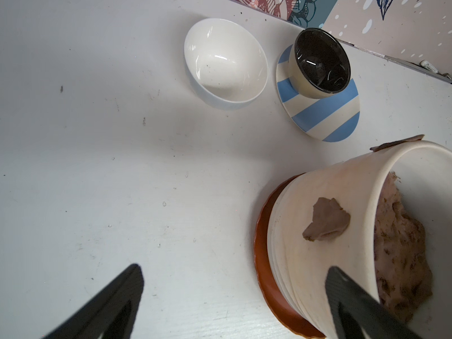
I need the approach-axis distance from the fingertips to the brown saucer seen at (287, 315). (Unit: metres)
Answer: roughly 0.085 metres
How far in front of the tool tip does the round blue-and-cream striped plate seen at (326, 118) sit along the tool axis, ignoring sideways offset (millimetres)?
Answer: roughly 311 millimetres
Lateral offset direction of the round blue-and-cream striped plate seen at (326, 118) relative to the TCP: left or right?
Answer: right
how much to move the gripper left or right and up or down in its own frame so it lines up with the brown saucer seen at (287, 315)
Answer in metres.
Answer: right 0.071 metres, down 0.205 metres
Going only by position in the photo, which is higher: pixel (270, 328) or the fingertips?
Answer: the fingertips
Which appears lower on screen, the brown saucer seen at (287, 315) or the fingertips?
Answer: the brown saucer seen at (287, 315)
